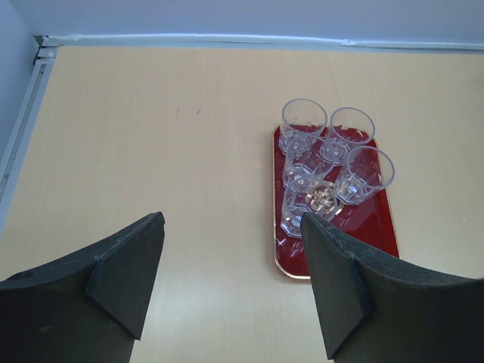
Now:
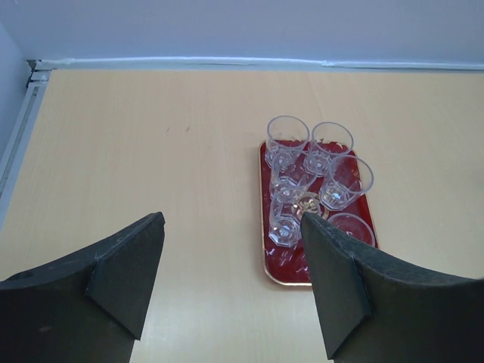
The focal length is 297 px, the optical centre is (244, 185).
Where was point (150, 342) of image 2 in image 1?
[156, 332]
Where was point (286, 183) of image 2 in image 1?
[301, 171]
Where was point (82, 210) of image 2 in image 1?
[88, 194]
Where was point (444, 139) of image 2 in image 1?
[472, 127]
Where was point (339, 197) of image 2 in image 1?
[355, 190]
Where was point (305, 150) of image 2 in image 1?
[322, 136]
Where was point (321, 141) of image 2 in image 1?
[340, 127]
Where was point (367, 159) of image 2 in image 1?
[388, 150]
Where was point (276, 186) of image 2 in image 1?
[290, 174]
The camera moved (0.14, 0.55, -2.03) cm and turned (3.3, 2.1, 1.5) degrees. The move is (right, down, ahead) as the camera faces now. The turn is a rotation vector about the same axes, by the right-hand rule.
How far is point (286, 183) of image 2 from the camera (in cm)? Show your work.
Same point in image 1: (301, 171)
Lens distortion: small
With the camera's turn undone = (301, 171) rotated by (-3.3, -2.1, -1.5) degrees = (290, 187)
Parallax in x = 290 − 286 = 4 px, too small to triangulate
Depth by eye ≈ 45.1 cm
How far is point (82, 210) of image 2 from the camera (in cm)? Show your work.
Same point in image 1: (88, 194)
Lens distortion: small
With the camera's turn undone = (88, 194) rotated by (-3.3, -2.1, -1.5) degrees = (74, 216)
Parallax in x = 74 − 82 = -8 px, too small to triangulate
Depth by eye ≈ 40.9 cm
